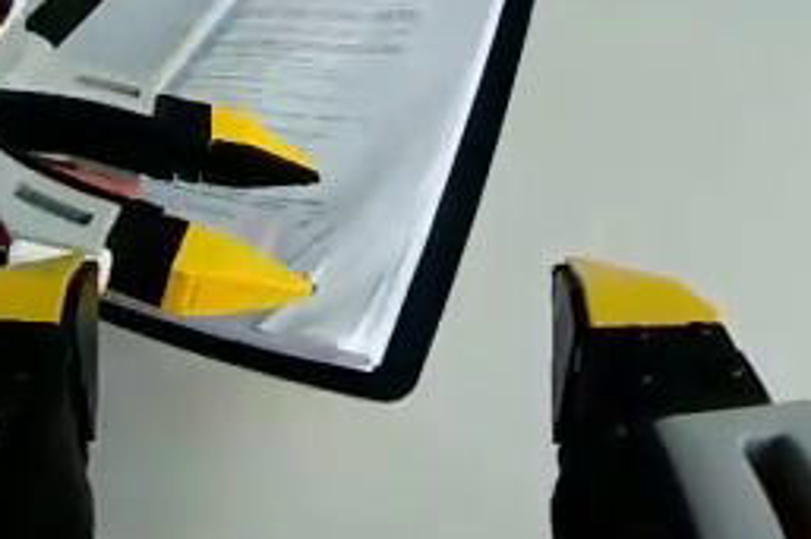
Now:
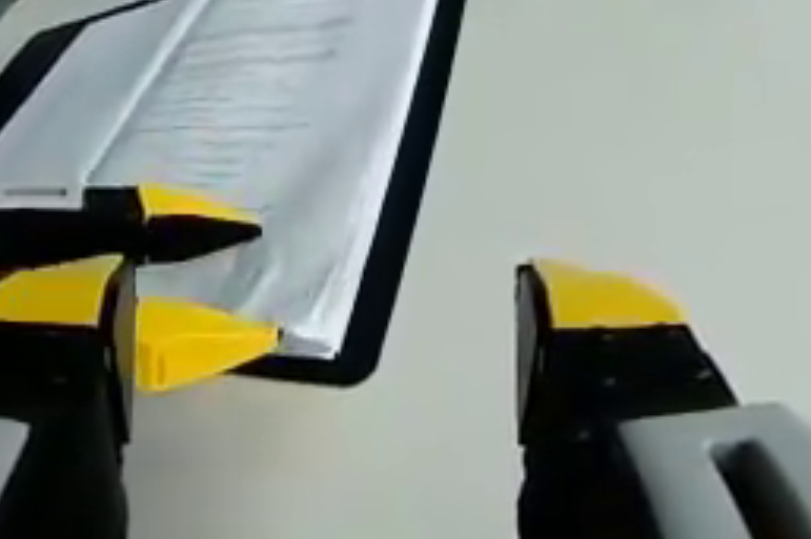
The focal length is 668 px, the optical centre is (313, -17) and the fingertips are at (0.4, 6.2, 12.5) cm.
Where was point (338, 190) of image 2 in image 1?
[392, 195]
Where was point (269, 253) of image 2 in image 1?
[316, 256]
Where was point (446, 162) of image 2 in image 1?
[504, 177]
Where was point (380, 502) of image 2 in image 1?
[413, 520]
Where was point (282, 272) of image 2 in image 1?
[326, 279]
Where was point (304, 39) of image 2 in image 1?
[362, 29]
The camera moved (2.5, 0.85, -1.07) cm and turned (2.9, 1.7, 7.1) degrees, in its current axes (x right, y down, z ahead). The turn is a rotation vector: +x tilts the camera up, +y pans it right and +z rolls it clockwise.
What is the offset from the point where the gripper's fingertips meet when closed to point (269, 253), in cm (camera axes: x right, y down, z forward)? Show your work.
Same point in image 1: (316, 256)
Lens distortion: too large to triangulate
Estimated depth ≈ 24.3 cm
Right of the camera ≈ -1.7 cm
Down from the camera ≈ 10.5 cm
From the fingertips = (right, down, depth) - fingertips = (-1.7, 10.5, 24.3) - (0.4, 6.2, 12.5) = (-2.1, 4.3, 11.8) cm
Between the fingers? no
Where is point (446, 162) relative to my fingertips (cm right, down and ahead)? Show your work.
Same point in image 1: (504, 177)
Lens distortion: too large to triangulate
Estimated depth ≈ 25.4 cm
Right of the camera ≈ 5.2 cm
Down from the camera ≈ 7.1 cm
From the fingertips = (right, down, depth) - fingertips = (5.2, 7.1, 25.4) - (0.4, 6.2, 12.5) = (4.8, 0.9, 12.9) cm
Between the fingers? no
